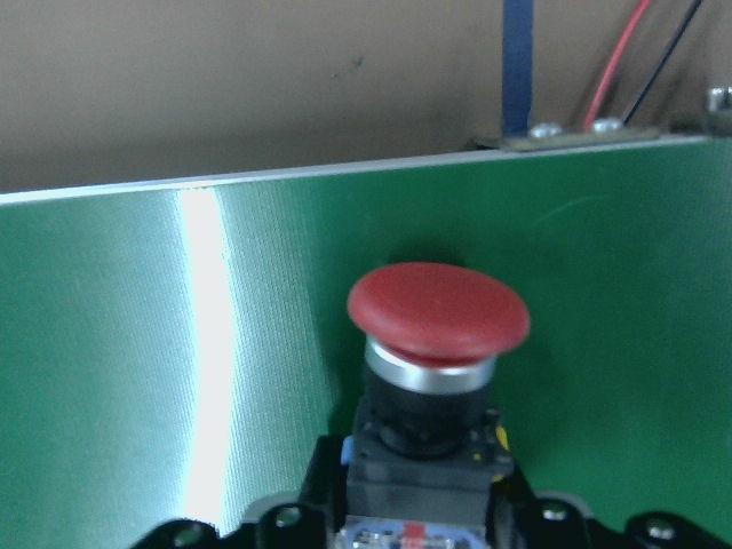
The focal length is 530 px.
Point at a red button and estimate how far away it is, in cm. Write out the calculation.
Location: (438, 313)
Edge pixels: (349, 314), (527, 314)
Span in pixels = 527 - 349 = 178 px
Real span ~ 4.5 cm
Depth = focal length * real span / span in pixels = 530 * 4.5 / 178 = 13.4 cm
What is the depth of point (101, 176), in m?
0.219
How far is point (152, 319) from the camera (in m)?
0.159
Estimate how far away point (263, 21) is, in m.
0.200
